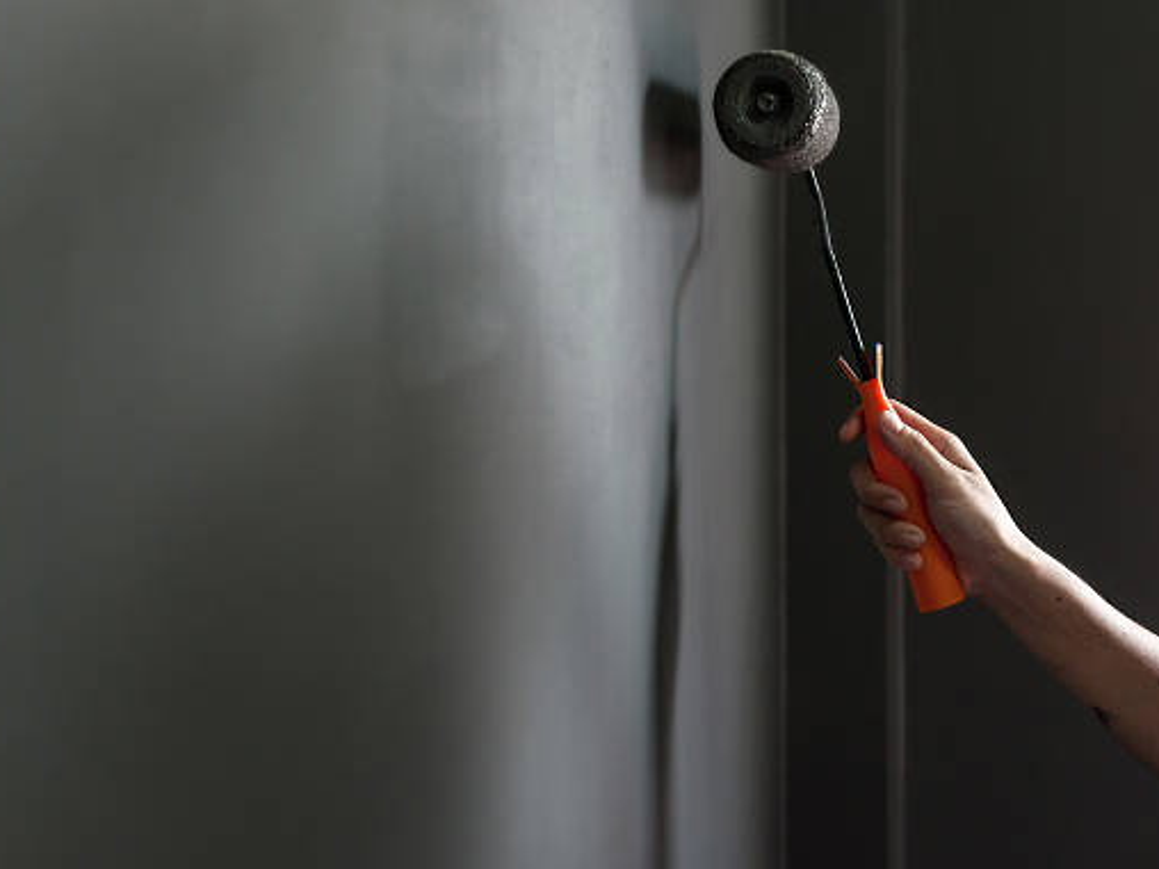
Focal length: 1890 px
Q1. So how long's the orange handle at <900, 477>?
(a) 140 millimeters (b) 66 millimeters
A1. a

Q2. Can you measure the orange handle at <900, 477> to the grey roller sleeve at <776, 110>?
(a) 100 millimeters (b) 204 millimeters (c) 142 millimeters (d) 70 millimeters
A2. b

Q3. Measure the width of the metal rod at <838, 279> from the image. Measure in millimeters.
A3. 6 millimeters

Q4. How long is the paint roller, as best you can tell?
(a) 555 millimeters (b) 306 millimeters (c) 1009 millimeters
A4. b

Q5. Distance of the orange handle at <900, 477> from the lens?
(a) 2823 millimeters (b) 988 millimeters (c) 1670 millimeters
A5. b

